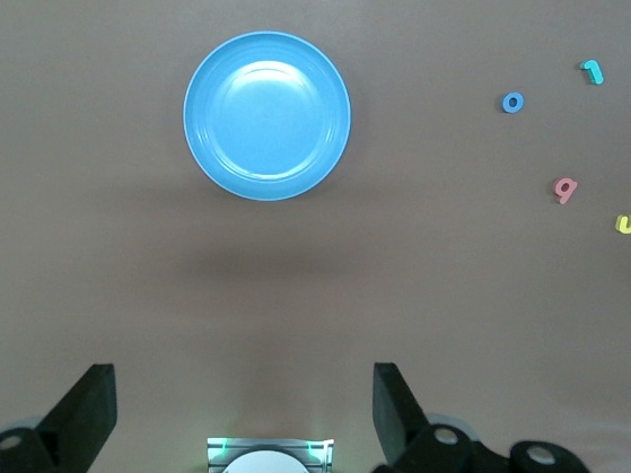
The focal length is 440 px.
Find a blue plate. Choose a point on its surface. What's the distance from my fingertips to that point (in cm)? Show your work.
Where the fingertips would meet: pixel (245, 372), depth ≈ 16.4 cm
Blue plate: pixel (265, 101), depth ≈ 53.1 cm
Ahead = object depth - fingertip depth = 53.1 - 16.4 = 36.7 cm
Right of the fingertips ≈ 0.1 cm
Down from the fingertips ≈ -19.1 cm
Straight-line distance = √(ahead² + right² + down²) = √(36.7² + 0.1² + (-19.1)²) = 41.4 cm
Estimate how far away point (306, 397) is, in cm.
64.6
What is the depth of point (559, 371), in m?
0.637
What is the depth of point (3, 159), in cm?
55.1
